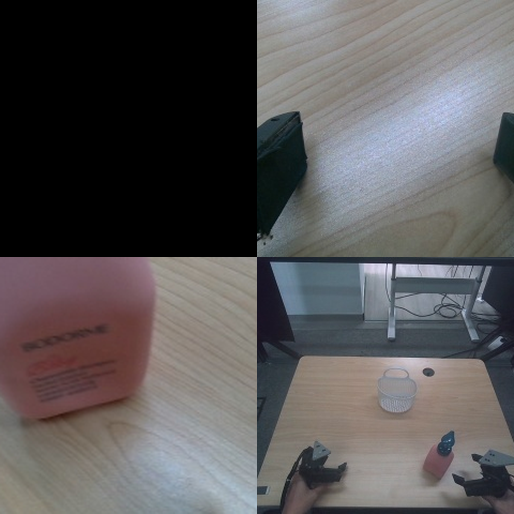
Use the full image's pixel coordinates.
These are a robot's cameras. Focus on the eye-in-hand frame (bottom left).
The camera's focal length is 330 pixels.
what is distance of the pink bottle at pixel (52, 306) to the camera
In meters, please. 0.099 meters
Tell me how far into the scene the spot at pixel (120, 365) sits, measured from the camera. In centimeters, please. 13.5 centimeters
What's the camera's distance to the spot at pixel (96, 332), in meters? 0.113 meters
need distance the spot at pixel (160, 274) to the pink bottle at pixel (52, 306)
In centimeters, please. 13.0 centimeters
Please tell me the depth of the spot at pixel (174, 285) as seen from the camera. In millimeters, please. 207 millimeters
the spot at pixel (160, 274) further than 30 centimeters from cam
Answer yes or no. no
